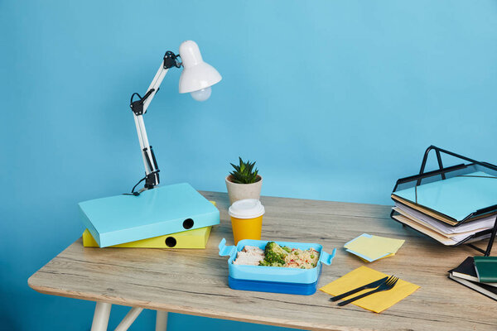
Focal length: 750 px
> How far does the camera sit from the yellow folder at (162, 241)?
It's roughly 1.80 m from the lens.
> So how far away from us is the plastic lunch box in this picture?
I'd say 1.57 m.
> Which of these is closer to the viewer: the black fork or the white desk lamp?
The black fork is closest.
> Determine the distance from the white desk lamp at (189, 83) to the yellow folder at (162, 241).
They're about 0.39 m apart.
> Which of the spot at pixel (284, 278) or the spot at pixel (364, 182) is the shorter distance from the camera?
The spot at pixel (284, 278), it seems.
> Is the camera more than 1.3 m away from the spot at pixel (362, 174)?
yes
